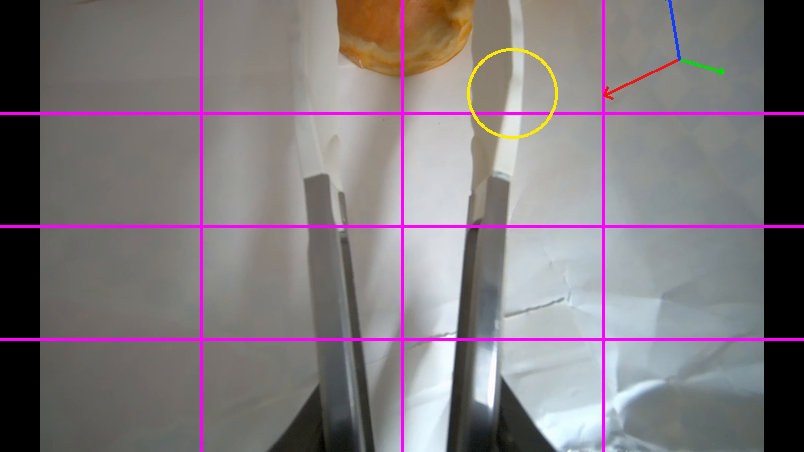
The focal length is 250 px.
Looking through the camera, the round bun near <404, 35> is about 147 millimeters away.
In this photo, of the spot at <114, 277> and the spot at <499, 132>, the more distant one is the spot at <114, 277>.
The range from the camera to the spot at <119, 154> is 158 millimeters.
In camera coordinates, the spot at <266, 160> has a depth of 168 millimeters.
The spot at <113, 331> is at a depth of 163 millimeters.
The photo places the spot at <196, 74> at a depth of 159 millimeters.
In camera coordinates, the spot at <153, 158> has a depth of 160 millimeters.
